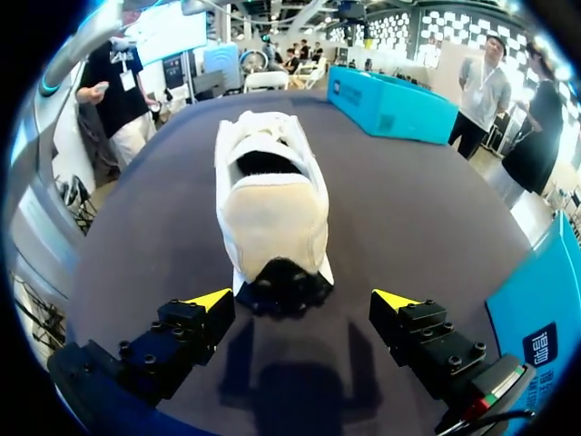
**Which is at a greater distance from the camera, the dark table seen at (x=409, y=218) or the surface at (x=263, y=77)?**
The surface at (x=263, y=77).

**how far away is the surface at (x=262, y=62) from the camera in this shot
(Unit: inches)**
88.4 inches.

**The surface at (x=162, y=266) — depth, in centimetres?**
17.7 centimetres.

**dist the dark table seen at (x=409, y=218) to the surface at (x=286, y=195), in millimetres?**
216 millimetres.

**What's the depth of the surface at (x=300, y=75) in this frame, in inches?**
83.3 inches.

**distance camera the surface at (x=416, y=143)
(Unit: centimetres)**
41.2 centimetres.

